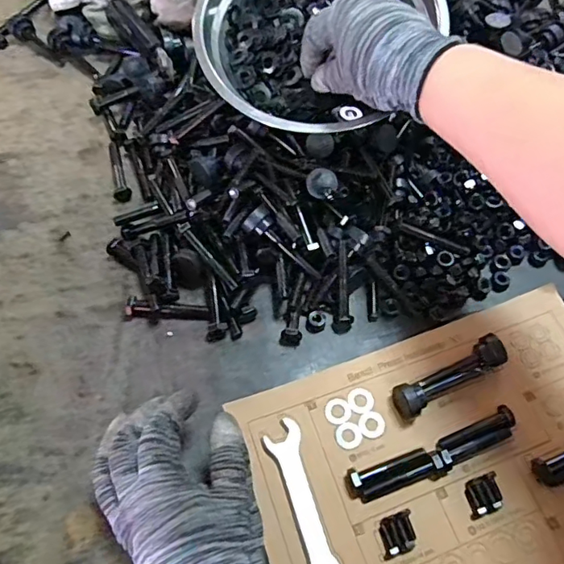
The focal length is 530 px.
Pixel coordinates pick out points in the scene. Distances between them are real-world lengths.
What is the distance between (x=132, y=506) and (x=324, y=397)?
15.7 cm

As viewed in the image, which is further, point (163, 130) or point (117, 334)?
point (163, 130)

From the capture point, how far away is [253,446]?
0.40 meters

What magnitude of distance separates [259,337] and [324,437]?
9.6cm

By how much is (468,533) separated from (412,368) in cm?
12.4

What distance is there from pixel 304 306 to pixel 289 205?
0.09 metres

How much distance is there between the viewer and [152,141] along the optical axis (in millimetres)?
530

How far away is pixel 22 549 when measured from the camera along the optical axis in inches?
14.82

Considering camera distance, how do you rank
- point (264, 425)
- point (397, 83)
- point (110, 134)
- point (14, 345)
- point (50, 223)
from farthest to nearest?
point (110, 134)
point (50, 223)
point (14, 345)
point (264, 425)
point (397, 83)

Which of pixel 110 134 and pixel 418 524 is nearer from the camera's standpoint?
pixel 418 524

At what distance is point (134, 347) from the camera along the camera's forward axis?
0.45m

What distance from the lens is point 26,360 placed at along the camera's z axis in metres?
0.44

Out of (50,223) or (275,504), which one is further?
(50,223)

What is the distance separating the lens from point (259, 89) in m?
0.47

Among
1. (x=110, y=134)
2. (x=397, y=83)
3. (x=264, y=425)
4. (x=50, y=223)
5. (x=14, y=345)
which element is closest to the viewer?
(x=397, y=83)

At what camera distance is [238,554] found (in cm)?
30.6

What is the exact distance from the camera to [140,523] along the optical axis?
31.8cm

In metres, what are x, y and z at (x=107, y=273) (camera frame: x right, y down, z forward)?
(-0.150, -0.008, 0.478)

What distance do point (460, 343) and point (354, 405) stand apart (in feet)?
0.34

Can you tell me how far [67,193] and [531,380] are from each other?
1.486 feet

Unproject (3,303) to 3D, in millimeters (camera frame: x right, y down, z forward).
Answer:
(-232, 18, 468)

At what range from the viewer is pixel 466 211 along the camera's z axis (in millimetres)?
466

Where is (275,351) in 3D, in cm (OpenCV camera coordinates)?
(-0.4, 5.7, 43.5)
